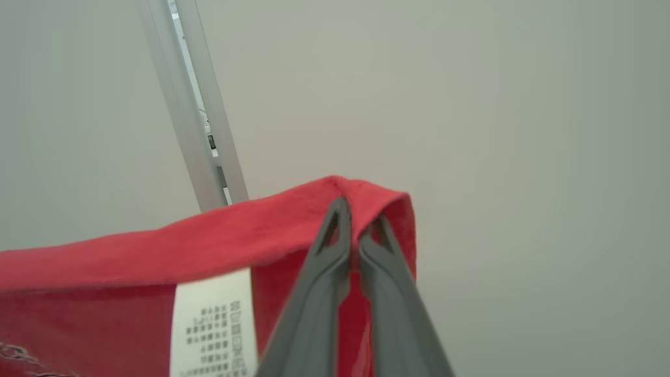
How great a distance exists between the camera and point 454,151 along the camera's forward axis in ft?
1.409

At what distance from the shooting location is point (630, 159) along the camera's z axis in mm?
405

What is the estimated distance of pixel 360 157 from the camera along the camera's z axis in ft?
1.465

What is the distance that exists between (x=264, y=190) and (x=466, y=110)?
303 millimetres

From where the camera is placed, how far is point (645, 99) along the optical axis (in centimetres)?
38.5

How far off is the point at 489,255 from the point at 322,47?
37.3 centimetres

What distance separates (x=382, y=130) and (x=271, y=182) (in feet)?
0.580

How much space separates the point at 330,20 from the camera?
0.412 meters

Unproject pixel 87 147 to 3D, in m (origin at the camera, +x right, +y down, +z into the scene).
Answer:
(-0.384, -0.063, 0.494)

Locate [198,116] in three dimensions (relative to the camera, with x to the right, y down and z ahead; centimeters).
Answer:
(-19.9, -10.5, 46.6)

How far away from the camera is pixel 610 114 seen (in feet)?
1.296

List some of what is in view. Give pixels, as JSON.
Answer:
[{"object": "white care label", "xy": [210, 331]}]

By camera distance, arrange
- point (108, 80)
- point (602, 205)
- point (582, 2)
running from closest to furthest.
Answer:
point (582, 2) < point (602, 205) < point (108, 80)

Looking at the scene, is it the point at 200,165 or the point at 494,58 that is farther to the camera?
the point at 200,165

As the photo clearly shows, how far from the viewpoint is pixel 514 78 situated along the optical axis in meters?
0.400

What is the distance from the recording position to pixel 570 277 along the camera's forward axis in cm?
45.0

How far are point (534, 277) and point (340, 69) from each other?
0.405 meters

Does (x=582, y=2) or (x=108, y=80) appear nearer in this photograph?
(x=582, y=2)
